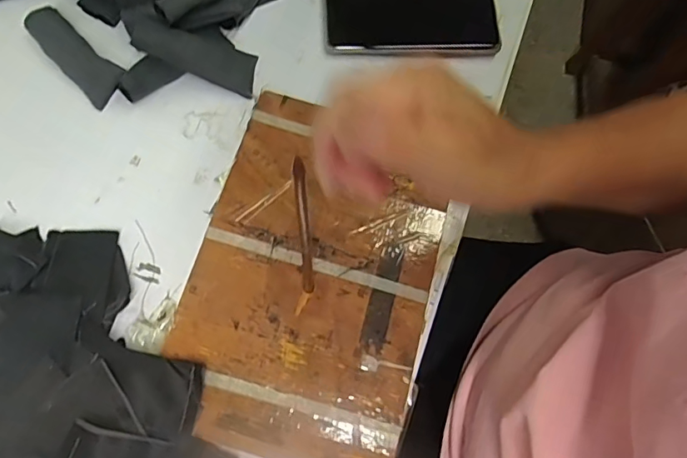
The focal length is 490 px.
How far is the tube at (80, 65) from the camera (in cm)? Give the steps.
Opposite edges: (30, 12), (112, 95)
Physical size ≈ 10.1 cm
Size in pixels = √((112 - 30)² + (95 - 12)²) = 117 px
Distance = focal length · physical size / size in pixels = 490 · 10.1 / 117 = 42.3 cm
